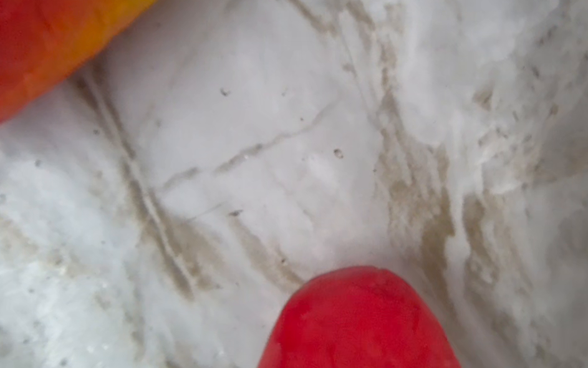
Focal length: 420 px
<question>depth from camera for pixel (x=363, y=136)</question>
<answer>Approx. 4.0 inches</answer>
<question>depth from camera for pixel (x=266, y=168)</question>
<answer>Approx. 4.0 inches</answer>
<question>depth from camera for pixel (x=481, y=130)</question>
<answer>Approx. 3.9 inches</answer>
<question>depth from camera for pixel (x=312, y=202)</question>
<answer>Approx. 4.0 inches</answer>
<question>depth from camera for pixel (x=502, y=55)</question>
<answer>Approx. 3.9 inches</answer>
